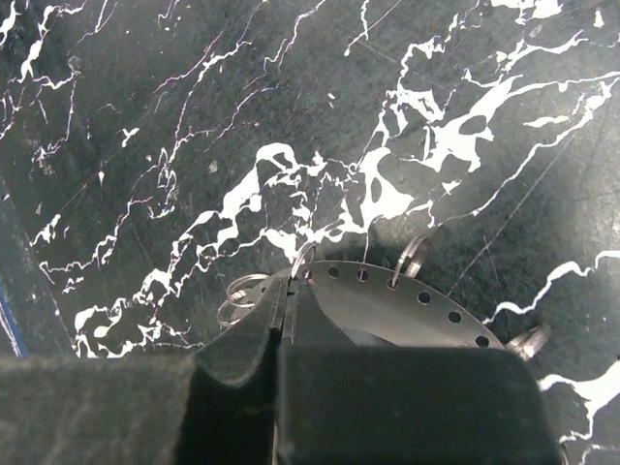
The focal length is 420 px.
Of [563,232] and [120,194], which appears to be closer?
[563,232]

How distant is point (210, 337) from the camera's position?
0.222 metres

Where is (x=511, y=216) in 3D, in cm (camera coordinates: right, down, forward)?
(7.1, -0.6, 14.6)

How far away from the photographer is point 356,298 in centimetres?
17.0

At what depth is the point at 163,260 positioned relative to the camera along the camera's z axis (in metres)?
0.232

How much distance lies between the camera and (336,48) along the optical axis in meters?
0.170

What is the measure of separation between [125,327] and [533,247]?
0.743ft

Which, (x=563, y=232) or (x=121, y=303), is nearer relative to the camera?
(x=563, y=232)

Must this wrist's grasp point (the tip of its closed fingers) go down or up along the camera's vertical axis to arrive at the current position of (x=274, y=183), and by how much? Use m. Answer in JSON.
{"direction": "up", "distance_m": 0.041}

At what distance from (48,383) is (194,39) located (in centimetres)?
20.5

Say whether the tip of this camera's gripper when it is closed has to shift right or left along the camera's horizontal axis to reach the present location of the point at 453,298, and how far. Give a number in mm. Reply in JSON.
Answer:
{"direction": "right", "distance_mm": 62}

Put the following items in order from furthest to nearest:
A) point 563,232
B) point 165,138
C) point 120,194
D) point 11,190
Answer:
point 11,190 > point 120,194 > point 165,138 > point 563,232

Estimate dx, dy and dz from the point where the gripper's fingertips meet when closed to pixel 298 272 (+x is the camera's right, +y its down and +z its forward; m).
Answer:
(0.003, -0.001, 0.038)

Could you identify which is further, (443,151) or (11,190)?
(11,190)

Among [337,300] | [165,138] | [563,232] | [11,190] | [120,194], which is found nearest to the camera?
[563,232]

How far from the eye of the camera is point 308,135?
18.0cm

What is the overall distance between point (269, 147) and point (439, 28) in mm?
84

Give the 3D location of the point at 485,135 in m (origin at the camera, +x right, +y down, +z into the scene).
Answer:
(0.062, -0.034, 0.147)

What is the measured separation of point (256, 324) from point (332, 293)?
81 mm

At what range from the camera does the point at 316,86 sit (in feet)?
0.578

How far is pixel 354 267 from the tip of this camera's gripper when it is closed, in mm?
34

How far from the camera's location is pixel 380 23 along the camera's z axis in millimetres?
160

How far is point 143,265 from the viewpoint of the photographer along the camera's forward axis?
240mm

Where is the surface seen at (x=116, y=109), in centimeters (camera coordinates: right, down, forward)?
(-10.9, -6.9, 23.6)

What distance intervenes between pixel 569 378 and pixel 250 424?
0.135 m

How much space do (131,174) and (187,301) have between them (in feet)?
0.258

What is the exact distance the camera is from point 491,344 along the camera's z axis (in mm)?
150
